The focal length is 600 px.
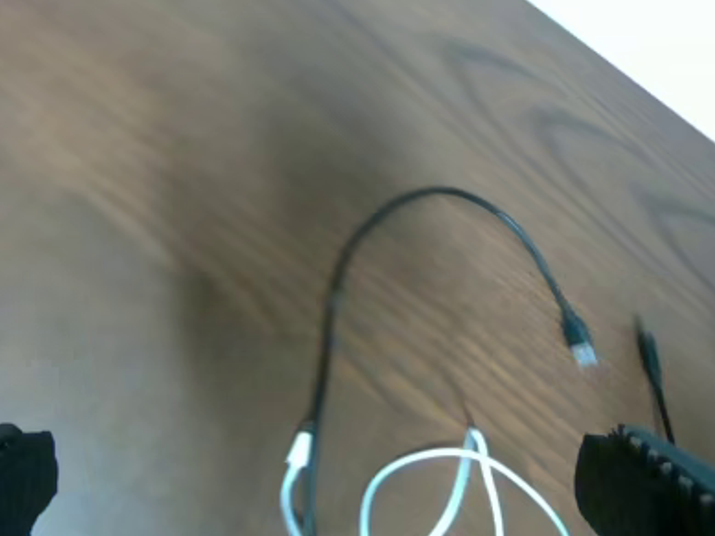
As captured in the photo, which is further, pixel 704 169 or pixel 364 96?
pixel 704 169

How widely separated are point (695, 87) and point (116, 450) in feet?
1.635

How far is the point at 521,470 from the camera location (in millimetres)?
371

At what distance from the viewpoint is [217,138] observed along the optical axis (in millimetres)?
355

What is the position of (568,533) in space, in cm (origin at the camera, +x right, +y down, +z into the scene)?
(12.7, 16.0, 37.2)

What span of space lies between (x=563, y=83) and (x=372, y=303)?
0.254 m

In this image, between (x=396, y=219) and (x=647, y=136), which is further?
(x=647, y=136)

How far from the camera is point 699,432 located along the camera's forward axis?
0.431m

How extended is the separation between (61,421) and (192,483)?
0.235 feet

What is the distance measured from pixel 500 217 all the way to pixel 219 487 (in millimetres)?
251

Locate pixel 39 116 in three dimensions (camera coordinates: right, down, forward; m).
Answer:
(-0.177, -0.084, 0.319)

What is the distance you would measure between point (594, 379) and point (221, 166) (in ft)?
0.921

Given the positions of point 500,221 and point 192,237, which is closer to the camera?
point 192,237

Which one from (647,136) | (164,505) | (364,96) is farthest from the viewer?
(647,136)

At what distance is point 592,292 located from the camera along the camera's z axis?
0.430 metres

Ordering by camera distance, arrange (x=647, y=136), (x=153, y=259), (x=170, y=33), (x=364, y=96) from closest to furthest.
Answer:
(x=153, y=259) → (x=170, y=33) → (x=364, y=96) → (x=647, y=136)

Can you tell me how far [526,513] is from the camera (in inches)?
14.36

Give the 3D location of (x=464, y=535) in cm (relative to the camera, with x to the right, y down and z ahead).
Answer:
(6.0, 15.2, 34.7)

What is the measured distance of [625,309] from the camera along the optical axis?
0.436m

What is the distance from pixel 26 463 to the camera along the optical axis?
0.094m

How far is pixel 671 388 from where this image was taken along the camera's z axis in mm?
432

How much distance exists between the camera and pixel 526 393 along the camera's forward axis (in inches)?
15.23

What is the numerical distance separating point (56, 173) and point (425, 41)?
272 mm
